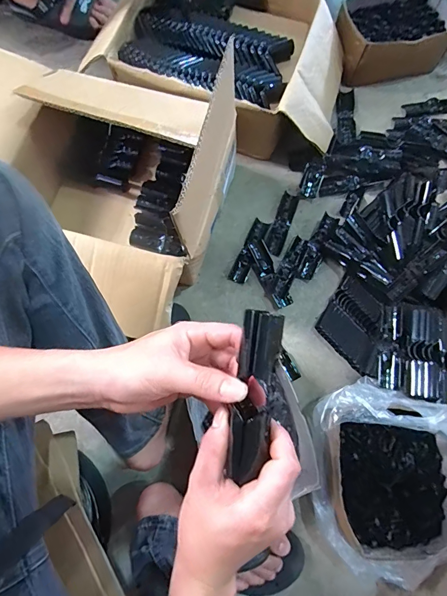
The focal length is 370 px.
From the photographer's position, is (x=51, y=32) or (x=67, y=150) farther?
(x=51, y=32)

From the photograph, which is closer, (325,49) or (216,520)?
(216,520)

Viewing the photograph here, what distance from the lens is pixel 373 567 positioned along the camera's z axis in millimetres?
496

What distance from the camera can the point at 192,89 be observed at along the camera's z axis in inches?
26.51

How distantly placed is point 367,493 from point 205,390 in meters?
0.404

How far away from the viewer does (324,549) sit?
566mm

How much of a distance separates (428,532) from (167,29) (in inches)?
36.49

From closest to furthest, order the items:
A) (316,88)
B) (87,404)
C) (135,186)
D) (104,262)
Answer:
(87,404)
(104,262)
(316,88)
(135,186)

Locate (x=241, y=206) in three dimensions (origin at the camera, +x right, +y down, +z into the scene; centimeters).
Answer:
(3.5, -17.8, 71.7)

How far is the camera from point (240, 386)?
10.64 inches

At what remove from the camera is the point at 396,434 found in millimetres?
541

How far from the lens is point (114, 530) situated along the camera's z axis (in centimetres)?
56.7

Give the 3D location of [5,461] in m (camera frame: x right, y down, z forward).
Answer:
(-0.209, 0.157, 0.355)

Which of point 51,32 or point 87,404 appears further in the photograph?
point 51,32

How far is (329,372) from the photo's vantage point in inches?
24.74

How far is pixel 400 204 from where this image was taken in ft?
2.143

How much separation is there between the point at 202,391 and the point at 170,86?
0.595 metres

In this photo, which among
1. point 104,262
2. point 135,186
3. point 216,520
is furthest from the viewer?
point 135,186

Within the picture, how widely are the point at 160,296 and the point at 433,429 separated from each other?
1.333ft

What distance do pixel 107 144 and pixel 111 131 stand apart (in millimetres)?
24

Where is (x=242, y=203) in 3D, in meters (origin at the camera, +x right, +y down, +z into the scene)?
(0.038, -0.184, 0.718)

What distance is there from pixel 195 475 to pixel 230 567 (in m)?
0.066

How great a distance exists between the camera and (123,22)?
0.645m
